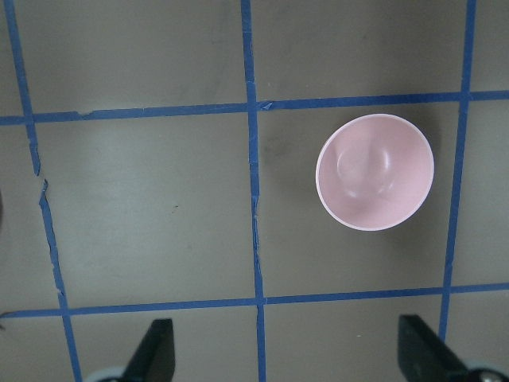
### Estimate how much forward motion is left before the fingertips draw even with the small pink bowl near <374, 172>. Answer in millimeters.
roughly 269mm

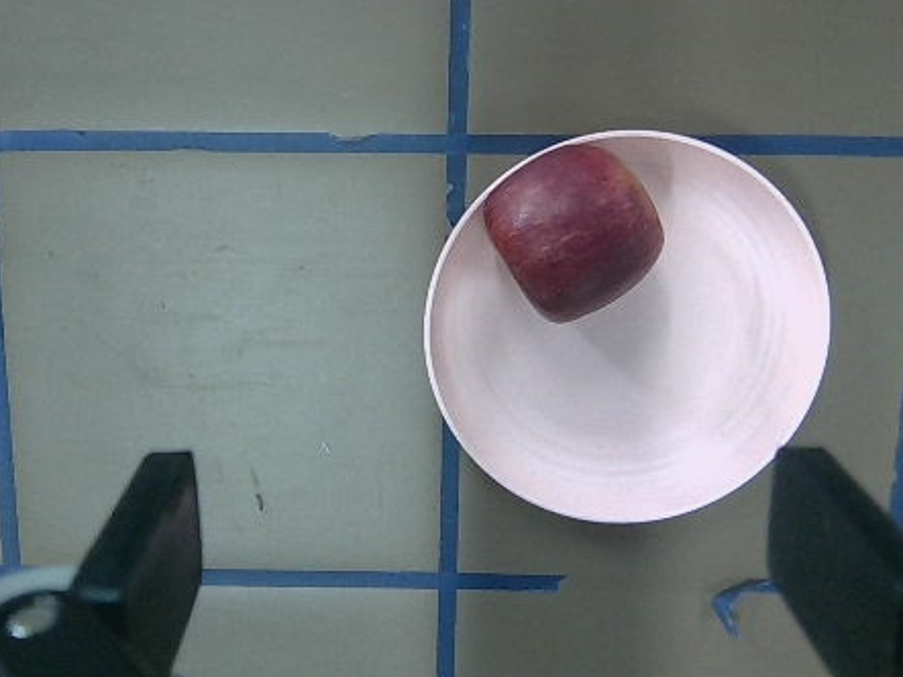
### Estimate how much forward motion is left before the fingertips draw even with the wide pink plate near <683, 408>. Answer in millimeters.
roughly 319mm

